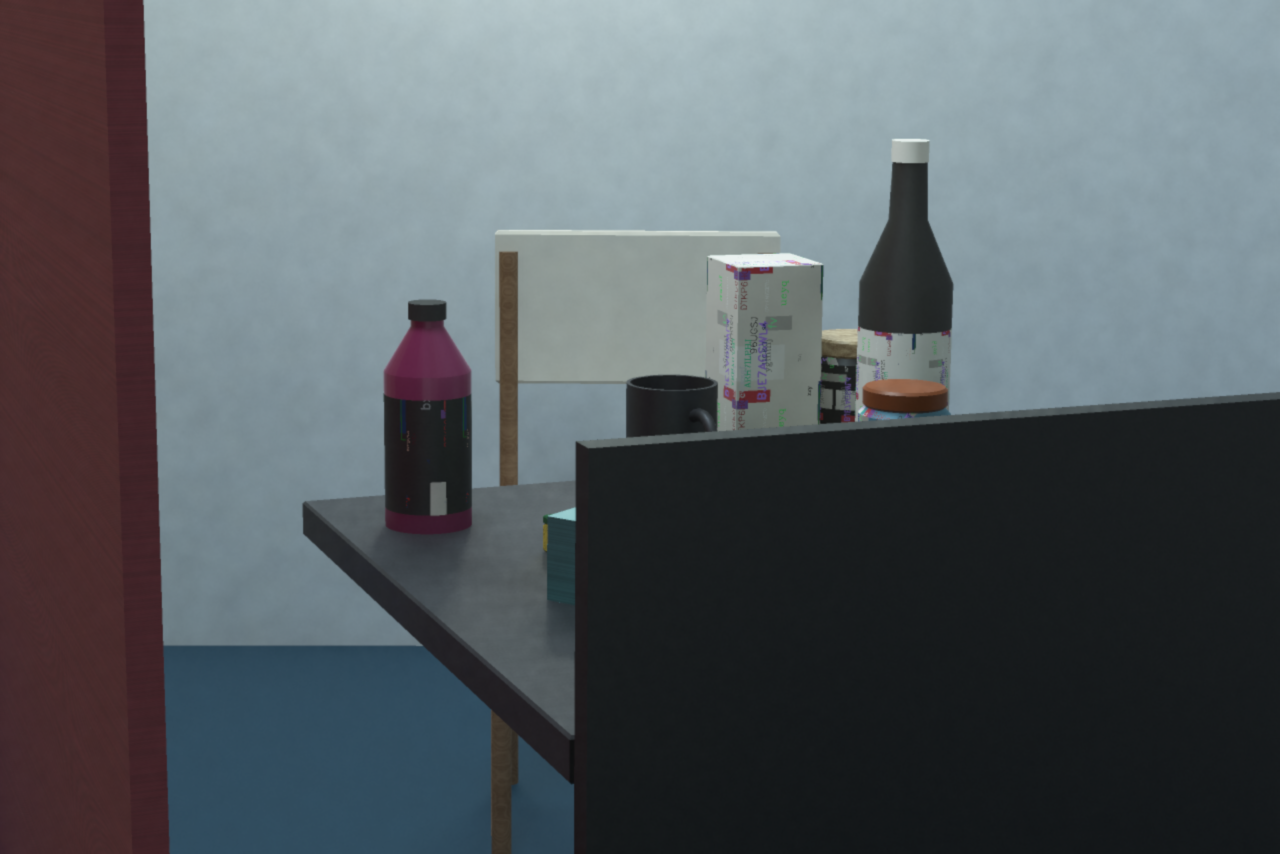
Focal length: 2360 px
[request] For the bottle at (x=428, y=428), is its width over 0.1ft? Answer yes or no.
[reply] yes
[request] Please, the length of the bottle at (x=428, y=428) in feet?
[reply] ~0.6ft
